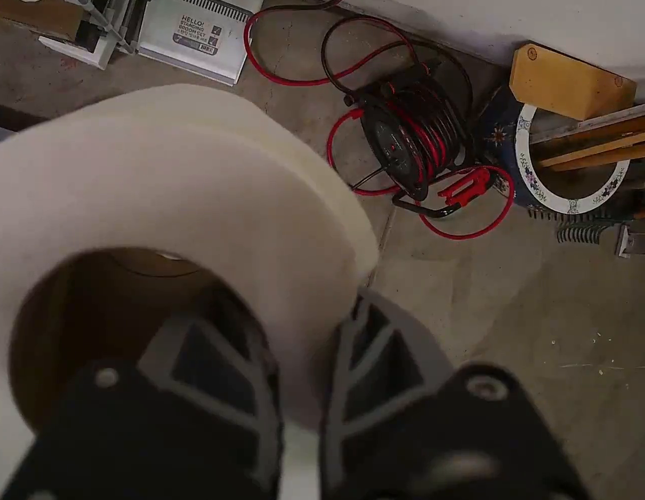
Of the pair the surface at (625, 24) and the surface at (423, 270), the one farther out is the surface at (423, 270).
In this image, the depth of the surface at (325, 101) is roughly 1.3 m.
The range from the camera to the surface at (520, 363) is 1.6 m.
The distance between the camera and the surface at (329, 131) comes out to 1.3 m.
Between the surface at (143, 45) and the surface at (364, 79), the object deeper in the scene is the surface at (364, 79).
The surface at (329, 131) and the surface at (625, 24) are 0.7 m apart.
